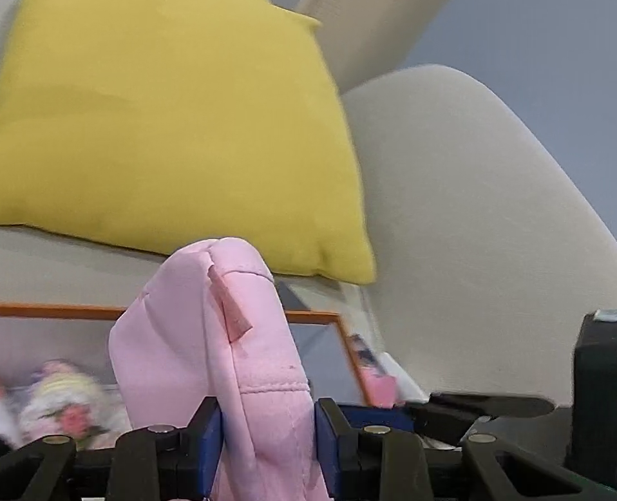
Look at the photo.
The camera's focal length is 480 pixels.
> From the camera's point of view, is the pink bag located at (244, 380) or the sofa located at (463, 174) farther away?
sofa
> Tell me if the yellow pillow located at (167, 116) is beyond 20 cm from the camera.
yes
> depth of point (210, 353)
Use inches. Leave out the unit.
5.2
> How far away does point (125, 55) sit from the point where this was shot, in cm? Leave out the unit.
39.8
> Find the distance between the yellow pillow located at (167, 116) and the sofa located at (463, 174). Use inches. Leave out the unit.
13.6
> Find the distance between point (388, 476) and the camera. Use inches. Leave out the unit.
3.2
